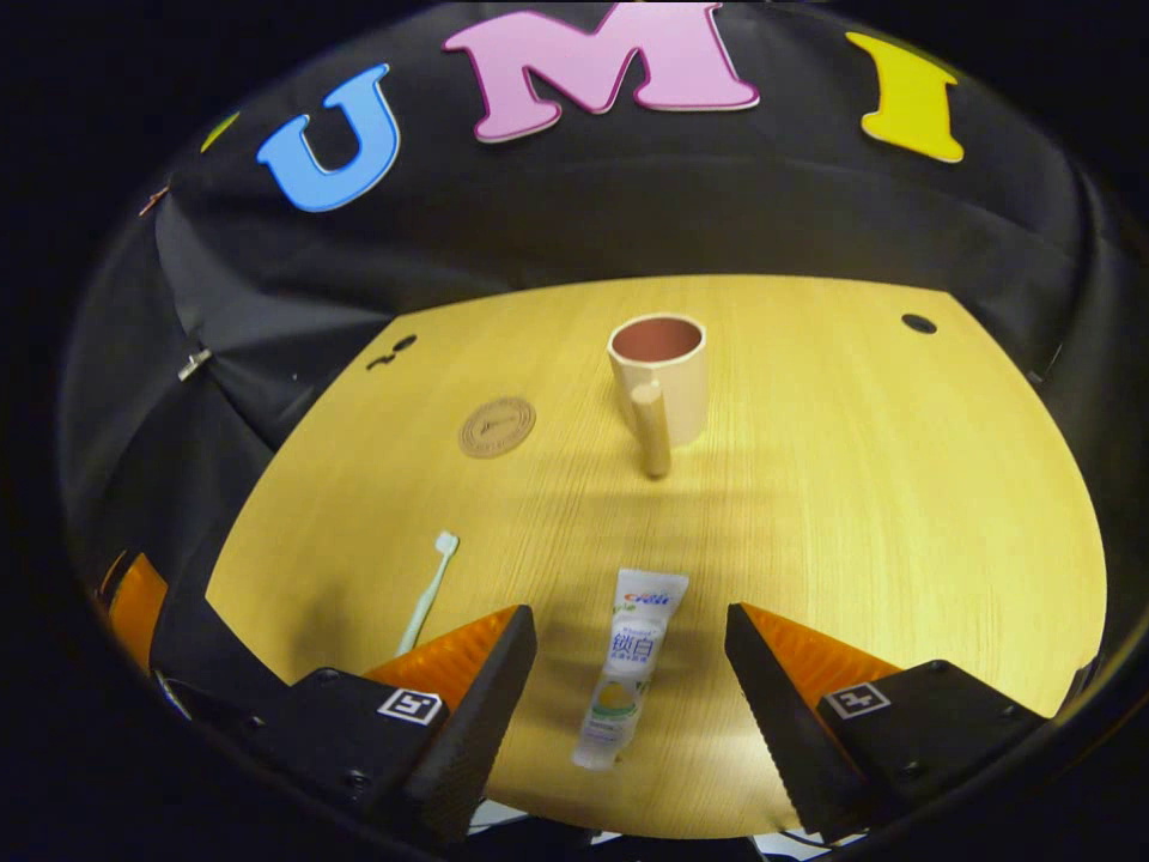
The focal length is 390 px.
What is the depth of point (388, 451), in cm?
41.0
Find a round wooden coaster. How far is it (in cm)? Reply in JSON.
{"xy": [497, 426], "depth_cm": 39.7}
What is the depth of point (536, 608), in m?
0.25
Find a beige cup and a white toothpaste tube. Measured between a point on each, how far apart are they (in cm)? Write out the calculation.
Beige cup: at (656, 345), depth ≈ 33.1 cm
White toothpaste tube: at (651, 594), depth ≈ 22.8 cm
Offset in the image plane ≈ 20.7 cm
Depth offset = 33.1 − 22.8 = 10.3 cm
Distance = √(offset in the image plane² + depth offset²) = √(20.7² + 10.3²) = 23.1 cm
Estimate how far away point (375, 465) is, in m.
0.40
